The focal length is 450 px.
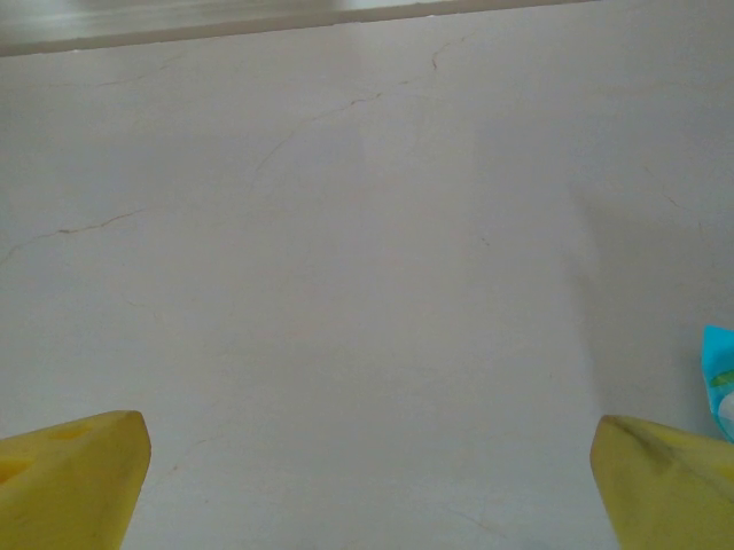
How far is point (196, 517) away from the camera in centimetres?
15.3

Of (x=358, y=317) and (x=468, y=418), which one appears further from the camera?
(x=358, y=317)

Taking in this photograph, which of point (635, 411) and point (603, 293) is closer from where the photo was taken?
point (635, 411)

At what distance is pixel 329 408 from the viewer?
0.560 ft

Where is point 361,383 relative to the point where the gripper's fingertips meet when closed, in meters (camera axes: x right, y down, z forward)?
(-0.002, 0.008, 0.081)

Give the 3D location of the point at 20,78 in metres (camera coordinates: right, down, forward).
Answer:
(-0.303, -0.173, 0.393)

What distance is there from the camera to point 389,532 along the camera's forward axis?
14.3 centimetres

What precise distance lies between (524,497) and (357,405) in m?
0.064

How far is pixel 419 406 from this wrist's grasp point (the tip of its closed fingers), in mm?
77

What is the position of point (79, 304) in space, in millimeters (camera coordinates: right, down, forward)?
(-140, 14, 219)

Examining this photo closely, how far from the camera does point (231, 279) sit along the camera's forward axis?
0.713ft

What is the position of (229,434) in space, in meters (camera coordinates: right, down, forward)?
(-0.051, 0.060, 0.169)

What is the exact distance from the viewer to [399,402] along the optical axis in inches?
6.63

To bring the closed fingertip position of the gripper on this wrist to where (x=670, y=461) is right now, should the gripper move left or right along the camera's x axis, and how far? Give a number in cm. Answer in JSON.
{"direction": "right", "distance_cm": 4.8}

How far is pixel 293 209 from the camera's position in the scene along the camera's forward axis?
0.242 m

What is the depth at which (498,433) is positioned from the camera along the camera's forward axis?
0.515 feet

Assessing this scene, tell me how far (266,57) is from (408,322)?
0.272 meters

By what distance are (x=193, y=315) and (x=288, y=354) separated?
0.053m

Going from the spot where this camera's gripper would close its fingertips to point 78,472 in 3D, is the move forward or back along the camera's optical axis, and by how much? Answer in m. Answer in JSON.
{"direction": "back", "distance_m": 0.020}

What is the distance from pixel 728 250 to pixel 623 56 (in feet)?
0.552

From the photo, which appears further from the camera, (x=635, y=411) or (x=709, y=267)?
(x=709, y=267)

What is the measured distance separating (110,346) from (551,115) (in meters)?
0.265

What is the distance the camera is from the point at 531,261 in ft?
0.659

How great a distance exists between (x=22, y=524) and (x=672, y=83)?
346 millimetres

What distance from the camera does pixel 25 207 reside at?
0.899ft

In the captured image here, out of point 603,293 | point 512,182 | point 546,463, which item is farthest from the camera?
point 512,182

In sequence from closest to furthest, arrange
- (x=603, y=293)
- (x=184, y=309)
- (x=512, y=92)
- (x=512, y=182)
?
(x=603, y=293) < (x=184, y=309) < (x=512, y=182) < (x=512, y=92)
